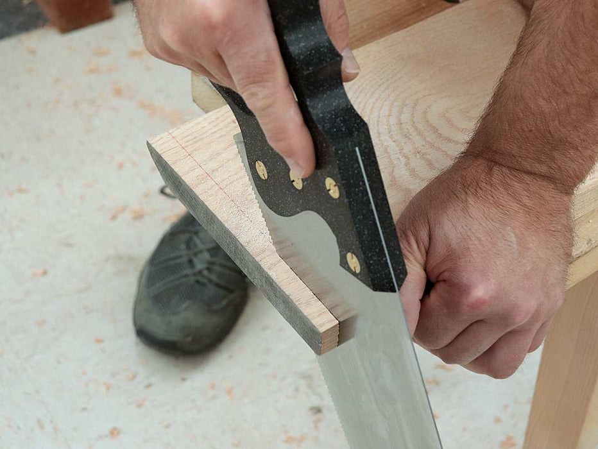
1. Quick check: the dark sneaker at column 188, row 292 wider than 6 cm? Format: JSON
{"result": true}
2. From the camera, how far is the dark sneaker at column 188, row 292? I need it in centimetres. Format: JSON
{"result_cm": 109.5}
